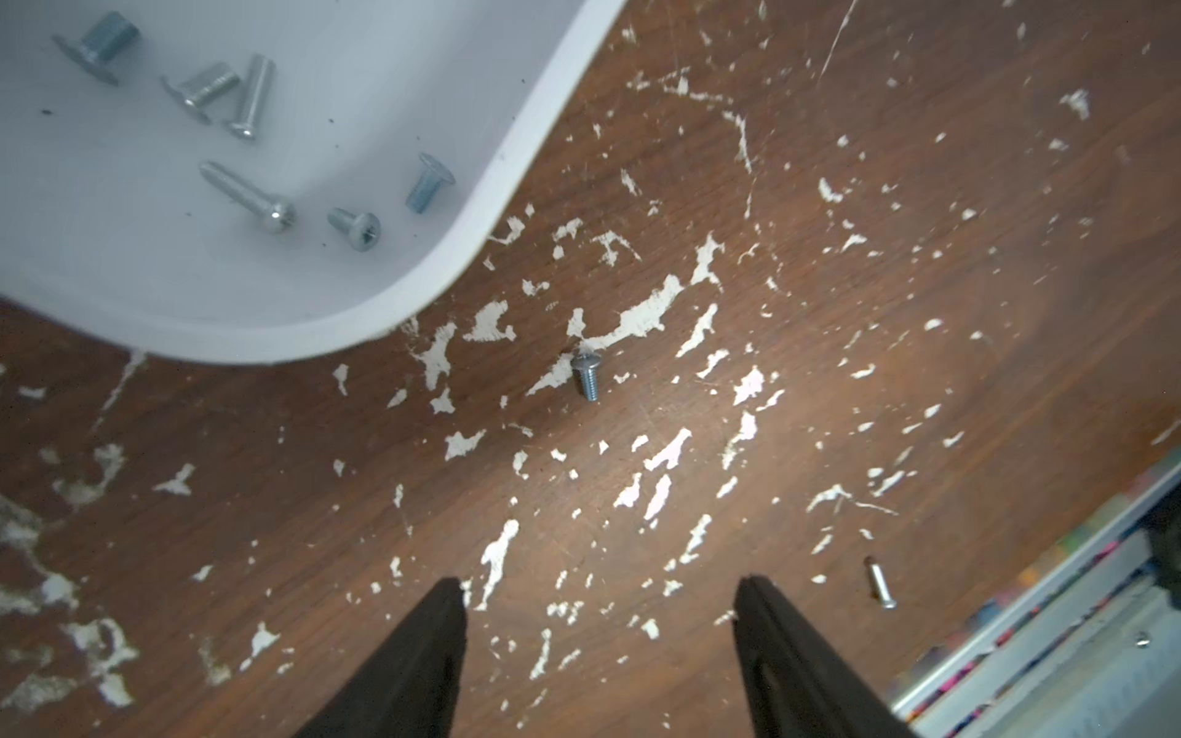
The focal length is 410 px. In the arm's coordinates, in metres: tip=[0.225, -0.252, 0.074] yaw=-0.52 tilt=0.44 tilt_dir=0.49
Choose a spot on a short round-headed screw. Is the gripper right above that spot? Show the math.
Short round-headed screw: pixel (358, 226)
Going straight down, the gripper lands at: (556, 490)
Error right in the picture ~ -0.058 m
Error up in the picture ~ 0.085 m
Picture right, in the arm's axes = (cos(yaw), sin(yaw)) = (cos(-0.52), sin(-0.52)) = (0.868, -0.497)
Picture up, in the arm's axes = (-sin(yaw), cos(yaw)) = (0.497, 0.868)
Move = error right * picture right + error up * picture up = -0.058 * (0.868, -0.497) + 0.085 * (0.497, 0.868) = (-0.008, 0.103) m
New position = tip + move = (0.225, -0.252) + (-0.008, 0.103) = (0.217, -0.149) m
Distance to move = sqrt((-0.008)**2 + 0.103**2) = 0.103 m
Lined up (within 0.02 m)? 0.103 >= 0.02, so no
